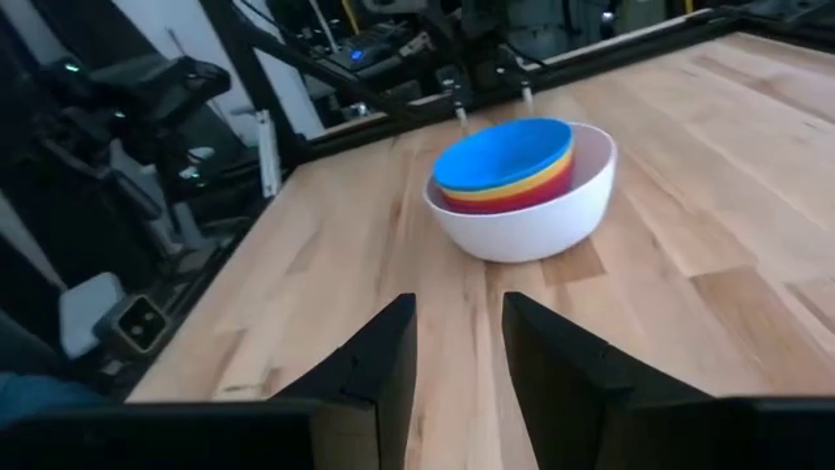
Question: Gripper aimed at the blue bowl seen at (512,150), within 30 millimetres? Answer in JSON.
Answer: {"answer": false}

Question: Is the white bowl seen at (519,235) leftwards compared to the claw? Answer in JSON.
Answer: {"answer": false}

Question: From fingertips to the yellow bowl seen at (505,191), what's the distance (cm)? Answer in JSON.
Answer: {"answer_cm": 22.1}

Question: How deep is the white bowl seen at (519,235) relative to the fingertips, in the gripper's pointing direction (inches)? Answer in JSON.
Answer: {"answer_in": 7.8}

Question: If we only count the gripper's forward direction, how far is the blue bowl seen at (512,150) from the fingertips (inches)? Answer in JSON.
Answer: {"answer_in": 12.5}

